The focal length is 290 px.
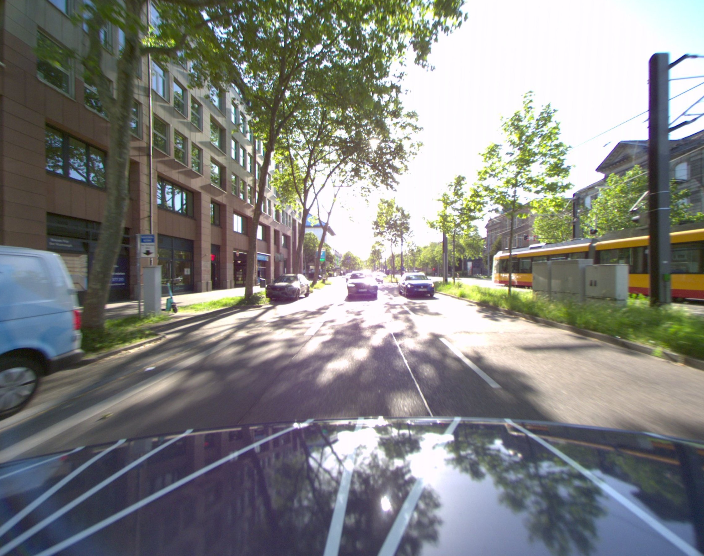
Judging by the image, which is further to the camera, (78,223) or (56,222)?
(78,223)

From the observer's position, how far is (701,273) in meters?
10.5

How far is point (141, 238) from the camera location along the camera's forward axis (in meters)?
9.06

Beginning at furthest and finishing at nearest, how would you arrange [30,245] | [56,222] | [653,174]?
[56,222]
[30,245]
[653,174]

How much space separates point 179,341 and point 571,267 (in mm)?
12718

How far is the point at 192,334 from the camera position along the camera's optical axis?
8.27 m

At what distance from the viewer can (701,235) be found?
10.6 meters

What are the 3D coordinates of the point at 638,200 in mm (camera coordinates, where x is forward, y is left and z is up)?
(29458, -30800, 8299)

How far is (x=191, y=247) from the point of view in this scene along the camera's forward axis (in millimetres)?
20939

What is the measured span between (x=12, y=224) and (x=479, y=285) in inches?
796

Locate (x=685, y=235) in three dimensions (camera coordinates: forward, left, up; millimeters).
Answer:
(11082, -13533, 1743)

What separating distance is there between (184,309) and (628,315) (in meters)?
14.8

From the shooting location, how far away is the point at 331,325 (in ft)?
30.1

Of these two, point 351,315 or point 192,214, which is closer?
point 351,315

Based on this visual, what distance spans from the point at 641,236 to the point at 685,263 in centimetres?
222

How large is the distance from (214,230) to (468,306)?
20.8 m

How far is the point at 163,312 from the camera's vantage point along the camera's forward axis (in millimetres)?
10359

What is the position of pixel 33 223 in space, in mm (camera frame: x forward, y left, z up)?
(10765, 11535, 1998)

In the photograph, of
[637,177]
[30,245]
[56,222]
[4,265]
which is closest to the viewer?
[4,265]

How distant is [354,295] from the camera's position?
20.2 metres

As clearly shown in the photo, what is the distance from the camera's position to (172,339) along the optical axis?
760cm

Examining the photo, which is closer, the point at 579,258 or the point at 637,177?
the point at 579,258

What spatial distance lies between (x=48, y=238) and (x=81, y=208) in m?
2.12
